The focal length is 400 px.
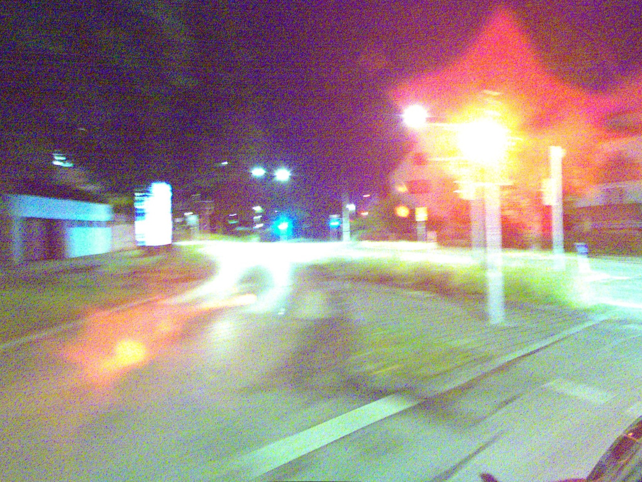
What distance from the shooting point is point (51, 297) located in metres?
6.71

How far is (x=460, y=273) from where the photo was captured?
408 inches

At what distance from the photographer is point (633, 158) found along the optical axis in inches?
1129

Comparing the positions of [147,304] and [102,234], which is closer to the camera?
[147,304]

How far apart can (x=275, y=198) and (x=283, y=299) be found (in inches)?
2412

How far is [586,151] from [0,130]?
22.8m

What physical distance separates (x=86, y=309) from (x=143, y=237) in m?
16.3

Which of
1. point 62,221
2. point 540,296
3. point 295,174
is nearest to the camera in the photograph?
point 540,296

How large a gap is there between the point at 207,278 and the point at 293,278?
104 inches

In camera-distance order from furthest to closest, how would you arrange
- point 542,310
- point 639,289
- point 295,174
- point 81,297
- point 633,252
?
point 295,174
point 633,252
point 639,289
point 542,310
point 81,297

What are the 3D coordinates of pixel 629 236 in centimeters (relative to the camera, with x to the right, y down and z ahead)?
(1735, -23, 2274)

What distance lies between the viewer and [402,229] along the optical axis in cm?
4225

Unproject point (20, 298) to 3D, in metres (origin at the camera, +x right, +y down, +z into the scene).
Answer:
(-4.81, 0.89, 6.30)

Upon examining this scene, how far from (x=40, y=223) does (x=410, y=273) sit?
23726 millimetres

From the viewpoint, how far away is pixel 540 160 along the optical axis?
2289cm

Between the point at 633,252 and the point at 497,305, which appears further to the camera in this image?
the point at 633,252

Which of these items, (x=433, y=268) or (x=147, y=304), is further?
(x=433, y=268)

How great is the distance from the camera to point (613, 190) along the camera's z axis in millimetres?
30895

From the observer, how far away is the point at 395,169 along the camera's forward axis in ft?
138

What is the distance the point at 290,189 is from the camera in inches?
2537

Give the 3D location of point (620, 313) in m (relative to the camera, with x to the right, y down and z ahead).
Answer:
(5.74, 1.33, 7.75)

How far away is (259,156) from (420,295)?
11.1m

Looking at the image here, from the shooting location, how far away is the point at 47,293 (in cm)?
675
